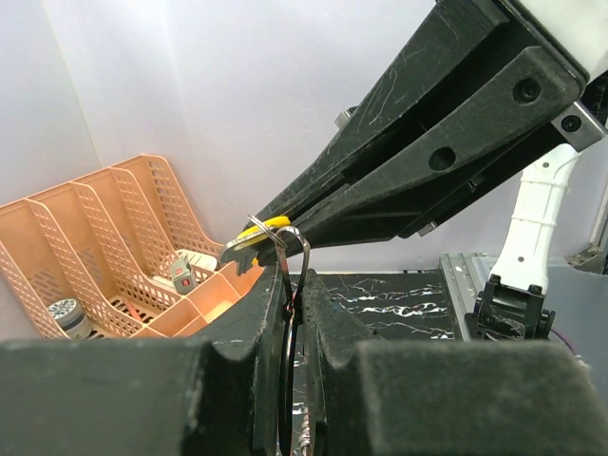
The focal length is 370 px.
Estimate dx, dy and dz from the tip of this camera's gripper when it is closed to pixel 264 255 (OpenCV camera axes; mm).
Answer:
(-11, -9, 2)

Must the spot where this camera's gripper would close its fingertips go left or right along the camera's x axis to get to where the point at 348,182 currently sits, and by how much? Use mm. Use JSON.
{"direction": "right", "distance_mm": 22}

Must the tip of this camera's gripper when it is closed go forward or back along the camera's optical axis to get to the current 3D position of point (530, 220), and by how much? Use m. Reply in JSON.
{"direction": "forward", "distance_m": 0.301}

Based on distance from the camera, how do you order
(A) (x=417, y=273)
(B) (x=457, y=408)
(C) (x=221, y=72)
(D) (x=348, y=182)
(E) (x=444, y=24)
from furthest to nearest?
(A) (x=417, y=273) > (C) (x=221, y=72) > (D) (x=348, y=182) > (E) (x=444, y=24) > (B) (x=457, y=408)

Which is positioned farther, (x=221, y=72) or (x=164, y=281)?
(x=164, y=281)

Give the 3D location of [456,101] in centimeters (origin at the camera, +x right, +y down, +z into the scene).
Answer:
(5.8, -4.7, 13.3)

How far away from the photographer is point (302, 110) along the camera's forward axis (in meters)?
0.687

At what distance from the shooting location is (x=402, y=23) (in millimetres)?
591

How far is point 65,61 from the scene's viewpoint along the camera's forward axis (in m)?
0.733

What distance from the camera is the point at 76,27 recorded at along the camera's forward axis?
0.696 meters

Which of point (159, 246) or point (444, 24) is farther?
point (159, 246)

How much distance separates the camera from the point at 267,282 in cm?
12.3

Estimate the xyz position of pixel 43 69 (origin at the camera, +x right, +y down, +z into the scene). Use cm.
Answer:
(-47.9, -30.4, 69.4)

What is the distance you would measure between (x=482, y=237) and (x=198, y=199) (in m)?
0.611

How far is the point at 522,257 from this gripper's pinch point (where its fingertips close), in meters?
0.415

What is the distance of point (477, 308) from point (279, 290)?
1.508ft

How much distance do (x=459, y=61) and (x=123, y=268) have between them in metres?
0.744

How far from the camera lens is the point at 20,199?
0.661m

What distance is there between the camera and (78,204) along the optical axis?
0.700 meters

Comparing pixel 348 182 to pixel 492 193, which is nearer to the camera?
pixel 348 182

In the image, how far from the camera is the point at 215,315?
0.684 metres

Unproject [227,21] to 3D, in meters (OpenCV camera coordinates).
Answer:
(-0.120, -0.362, 0.639)

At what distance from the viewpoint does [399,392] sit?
0.031 meters

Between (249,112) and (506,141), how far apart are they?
637 millimetres

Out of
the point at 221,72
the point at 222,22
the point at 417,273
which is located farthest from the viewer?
the point at 417,273

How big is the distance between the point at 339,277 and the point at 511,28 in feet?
2.249

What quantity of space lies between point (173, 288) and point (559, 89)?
29.53 inches
